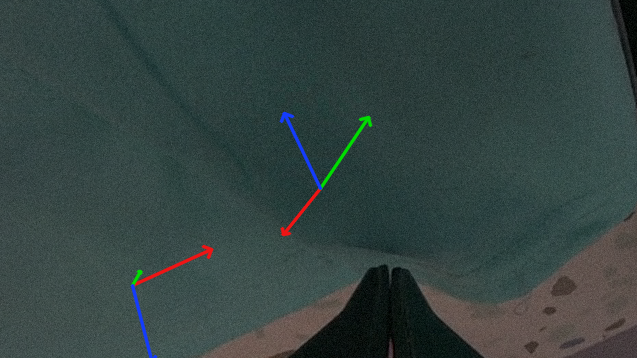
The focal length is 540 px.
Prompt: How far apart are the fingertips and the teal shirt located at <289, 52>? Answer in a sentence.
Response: The Euclidean distance from the gripper fingertips to the teal shirt located at <289, 52> is 6.6 cm.

